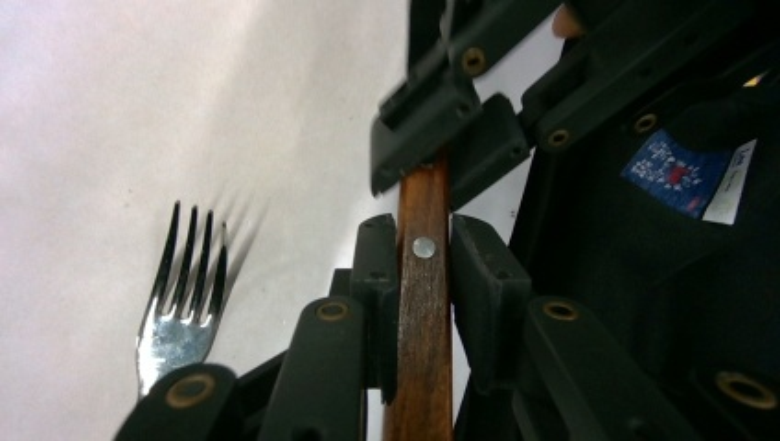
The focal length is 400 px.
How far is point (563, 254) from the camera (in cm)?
20.9
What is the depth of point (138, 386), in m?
0.135
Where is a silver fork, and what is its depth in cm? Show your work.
Pixel: (177, 333)
Edges: (150, 297), (219, 316)
Span in the image = sqrt((219 - 150)^2 + (316 - 297)^2) = 72 px
Actual span ≈ 2.4 cm
Depth = focal length * actual span / span in the image = 400 * 2.4 / 72 = 13.3 cm
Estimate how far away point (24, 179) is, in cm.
13.5
